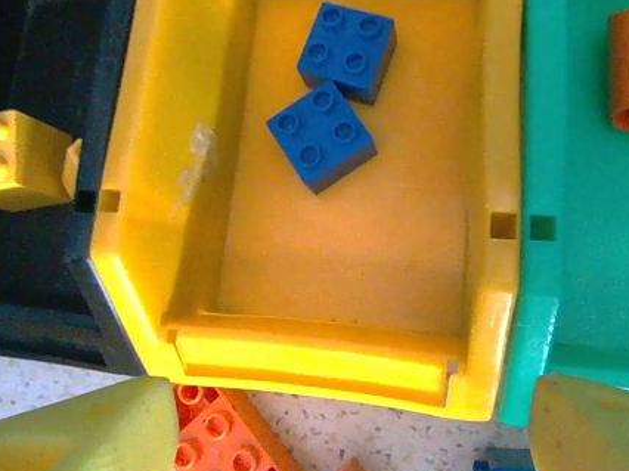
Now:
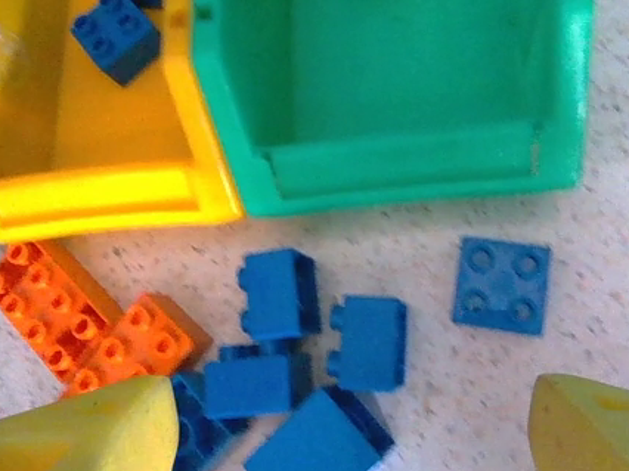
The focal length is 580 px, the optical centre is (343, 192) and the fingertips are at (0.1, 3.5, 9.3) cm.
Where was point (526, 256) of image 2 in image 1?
out of view
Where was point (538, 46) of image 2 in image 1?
out of view
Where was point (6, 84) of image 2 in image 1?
[198, 192]
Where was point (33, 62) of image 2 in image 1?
[220, 157]
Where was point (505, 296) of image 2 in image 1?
out of view
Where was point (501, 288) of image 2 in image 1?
out of view
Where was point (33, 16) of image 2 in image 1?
[224, 99]
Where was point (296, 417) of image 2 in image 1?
out of view
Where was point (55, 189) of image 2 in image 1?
[266, 350]
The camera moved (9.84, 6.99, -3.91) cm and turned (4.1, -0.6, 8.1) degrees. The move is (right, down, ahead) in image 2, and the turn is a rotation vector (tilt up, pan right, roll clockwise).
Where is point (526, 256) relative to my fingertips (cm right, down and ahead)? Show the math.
In image 1: out of view, so can't triangulate
Estimated depth ≈ 20.3 cm
Right of the camera = (x - centre x) × depth / focal length = (526 - 343) × 20.3 / 580 = 6.4 cm
Down from the camera = (y - centre y) × depth / focal length = (256 - 192) × 20.3 / 580 = 2.2 cm
From the fingertips = (right, down, depth) - fingertips = (6.4, 2.2, 20.3) - (0.1, 3.5, 9.3) = (6.3, -1.3, 11.0) cm
If I closed now, would that point be between the fingertips? no
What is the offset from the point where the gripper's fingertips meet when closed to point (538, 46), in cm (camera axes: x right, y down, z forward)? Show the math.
In image 1: out of view, so can't triangulate
Estimated depth ≈ 19.5 cm
Right of the camera = (x - centre x) × depth / focal length = (538 - 343) × 19.5 / 580 = 6.6 cm
Down from the camera = (y - centre y) × depth / focal length = (46 - 192) × 19.5 / 580 = -4.9 cm
From the fingertips = (right, down, depth) - fingertips = (6.6, -4.9, 19.5) - (0.1, 3.5, 9.3) = (6.5, -8.4, 10.2) cm
If I closed now, would that point be between the fingertips? no
